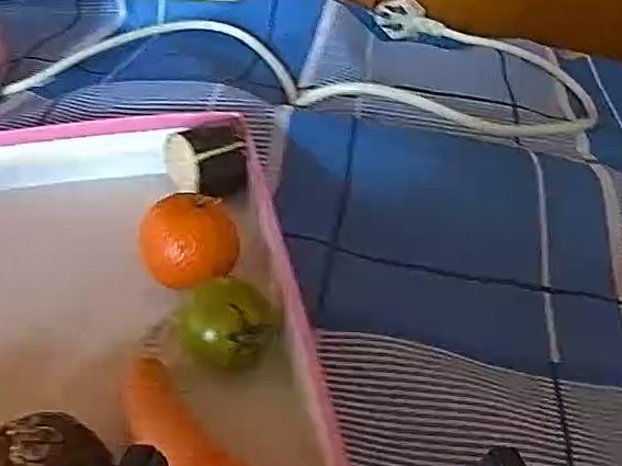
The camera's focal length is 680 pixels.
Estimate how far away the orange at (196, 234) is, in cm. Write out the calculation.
True size ~ 3.6 cm
Edge pixels: (142, 254), (233, 222)
Size in the image = sqrt((233 - 142)**2 + (254 - 222)**2) = 96 px
Depth = focal length * true size / size in the image = 680 * 3.6 / 96 = 25.5 cm
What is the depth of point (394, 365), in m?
0.242
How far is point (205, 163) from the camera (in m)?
0.283
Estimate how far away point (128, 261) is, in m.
0.269
